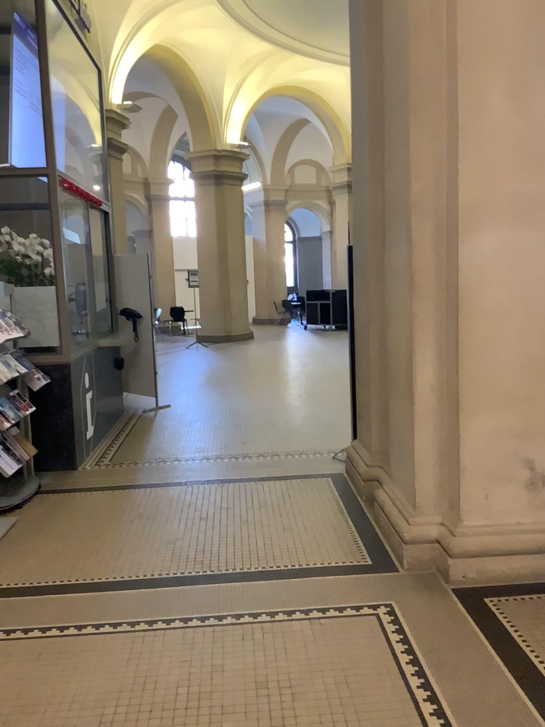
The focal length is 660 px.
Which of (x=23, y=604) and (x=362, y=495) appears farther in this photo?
(x=362, y=495)

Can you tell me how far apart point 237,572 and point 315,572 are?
0.41 meters

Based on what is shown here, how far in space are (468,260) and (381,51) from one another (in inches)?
56.2

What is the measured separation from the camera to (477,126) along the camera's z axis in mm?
3137

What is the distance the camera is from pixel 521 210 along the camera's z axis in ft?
10.6

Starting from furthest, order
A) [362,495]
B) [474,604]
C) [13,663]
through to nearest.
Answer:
[362,495] → [474,604] → [13,663]

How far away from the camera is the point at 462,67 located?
313 cm

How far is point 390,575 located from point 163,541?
1361 millimetres

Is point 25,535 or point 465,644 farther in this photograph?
point 25,535

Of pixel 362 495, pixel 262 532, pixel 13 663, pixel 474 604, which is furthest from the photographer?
pixel 362 495

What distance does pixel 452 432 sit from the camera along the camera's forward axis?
3363 millimetres

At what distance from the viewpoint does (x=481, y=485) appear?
3.39 metres

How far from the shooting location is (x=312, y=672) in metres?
2.62

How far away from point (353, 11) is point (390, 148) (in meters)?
0.85

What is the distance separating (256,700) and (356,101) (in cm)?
332

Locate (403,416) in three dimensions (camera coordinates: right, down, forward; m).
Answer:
(0.75, 0.30, 3.80)

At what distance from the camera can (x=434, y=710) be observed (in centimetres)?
237

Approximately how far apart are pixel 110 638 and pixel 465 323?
7.25ft

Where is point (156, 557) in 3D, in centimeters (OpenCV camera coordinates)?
(-65, 109, 375)

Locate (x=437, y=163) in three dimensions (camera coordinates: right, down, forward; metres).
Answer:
(0.83, -1.00, 3.28)

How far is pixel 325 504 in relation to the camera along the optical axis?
451cm

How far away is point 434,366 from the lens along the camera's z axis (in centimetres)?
338

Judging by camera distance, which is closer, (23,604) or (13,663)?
(13,663)
